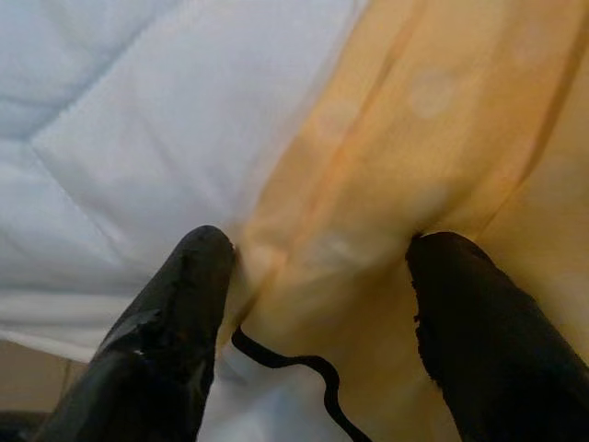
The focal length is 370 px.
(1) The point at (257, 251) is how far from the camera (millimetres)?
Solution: 105 mm
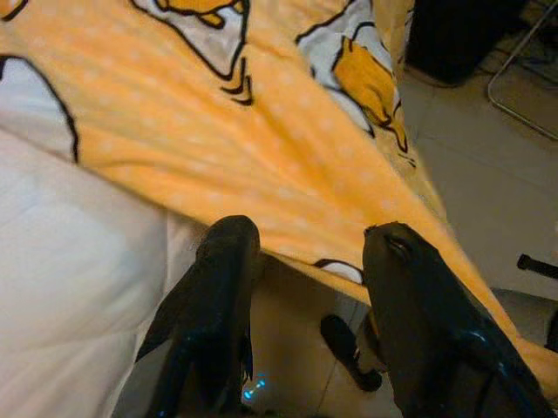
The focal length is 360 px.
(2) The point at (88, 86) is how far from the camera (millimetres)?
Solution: 293 mm
